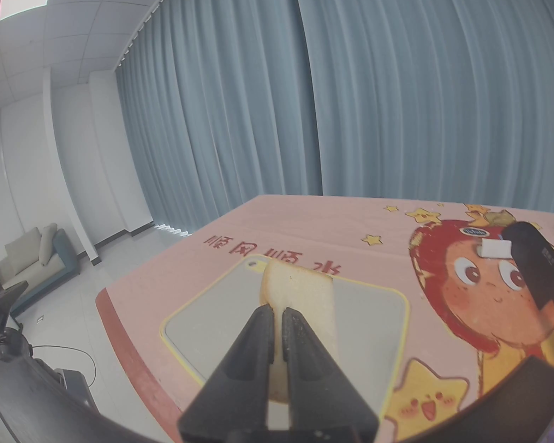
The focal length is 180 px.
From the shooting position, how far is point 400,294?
188mm

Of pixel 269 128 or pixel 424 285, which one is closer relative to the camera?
pixel 424 285

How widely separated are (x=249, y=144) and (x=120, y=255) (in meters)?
2.451

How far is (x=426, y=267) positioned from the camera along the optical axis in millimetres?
214

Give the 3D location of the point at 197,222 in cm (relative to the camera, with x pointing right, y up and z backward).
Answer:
(-89.2, -1.2, -197.8)

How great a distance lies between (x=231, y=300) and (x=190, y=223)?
2.094m

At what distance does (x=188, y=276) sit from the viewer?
0.973 ft

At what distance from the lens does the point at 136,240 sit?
252.2cm

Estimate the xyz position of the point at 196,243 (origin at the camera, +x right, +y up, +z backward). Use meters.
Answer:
(-0.188, -0.053, -0.408)

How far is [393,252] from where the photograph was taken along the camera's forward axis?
26.1cm

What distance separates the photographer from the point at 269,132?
1089 millimetres

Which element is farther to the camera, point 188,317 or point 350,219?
point 350,219

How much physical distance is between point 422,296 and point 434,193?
34.26 inches

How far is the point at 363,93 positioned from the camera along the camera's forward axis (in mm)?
724

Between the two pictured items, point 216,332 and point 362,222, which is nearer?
point 216,332

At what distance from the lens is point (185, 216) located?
6.867 feet

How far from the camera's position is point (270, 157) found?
1.173 metres

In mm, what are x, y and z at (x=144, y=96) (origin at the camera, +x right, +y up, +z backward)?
(-1597, 1485, -1615)

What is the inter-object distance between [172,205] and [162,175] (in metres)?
0.409

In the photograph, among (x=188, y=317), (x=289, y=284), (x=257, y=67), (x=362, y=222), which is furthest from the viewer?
(x=257, y=67)

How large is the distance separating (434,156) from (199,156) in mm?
1706

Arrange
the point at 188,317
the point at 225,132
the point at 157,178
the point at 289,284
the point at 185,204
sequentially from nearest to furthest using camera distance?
the point at 289,284, the point at 188,317, the point at 225,132, the point at 185,204, the point at 157,178

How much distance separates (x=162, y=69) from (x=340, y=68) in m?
1.731
